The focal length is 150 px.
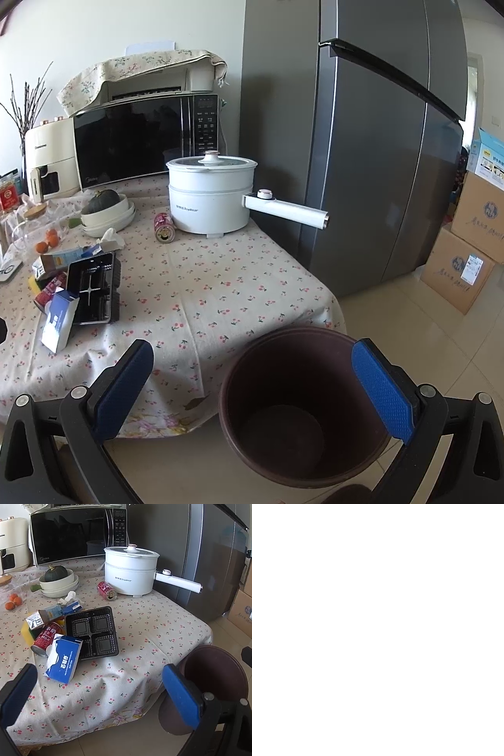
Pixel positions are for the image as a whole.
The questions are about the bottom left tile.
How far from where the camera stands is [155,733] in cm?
46.7

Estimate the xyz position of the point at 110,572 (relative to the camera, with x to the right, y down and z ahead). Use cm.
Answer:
(-5.5, -22.5, 55.5)

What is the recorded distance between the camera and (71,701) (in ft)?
0.81

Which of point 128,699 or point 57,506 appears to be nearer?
point 128,699

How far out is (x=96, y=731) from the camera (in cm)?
45.1

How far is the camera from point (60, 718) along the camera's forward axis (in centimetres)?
23.2

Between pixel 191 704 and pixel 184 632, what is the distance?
0.39 metres

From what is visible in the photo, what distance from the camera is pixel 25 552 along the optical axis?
0.53 meters

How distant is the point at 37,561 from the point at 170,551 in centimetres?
62.9

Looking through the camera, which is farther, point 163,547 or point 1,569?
point 163,547

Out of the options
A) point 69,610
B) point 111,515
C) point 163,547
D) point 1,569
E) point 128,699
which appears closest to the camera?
point 128,699

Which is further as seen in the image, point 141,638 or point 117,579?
point 117,579

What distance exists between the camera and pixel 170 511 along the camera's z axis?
52.4 cm

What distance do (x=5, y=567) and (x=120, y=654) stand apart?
661mm

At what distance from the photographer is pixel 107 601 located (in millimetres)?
545

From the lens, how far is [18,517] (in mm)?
397

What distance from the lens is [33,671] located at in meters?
0.09

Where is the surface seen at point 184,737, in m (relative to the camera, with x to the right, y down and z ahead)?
(0.261, 0.428, 0.451)

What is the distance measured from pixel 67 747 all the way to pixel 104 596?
58.3 centimetres

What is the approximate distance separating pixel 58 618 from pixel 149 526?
71.7 cm

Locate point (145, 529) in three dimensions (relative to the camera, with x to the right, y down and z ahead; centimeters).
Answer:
(13.8, -58.1, 72.8)

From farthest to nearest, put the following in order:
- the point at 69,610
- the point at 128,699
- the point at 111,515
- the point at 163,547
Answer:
1. the point at 163,547
2. the point at 111,515
3. the point at 69,610
4. the point at 128,699

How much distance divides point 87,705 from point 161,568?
729mm
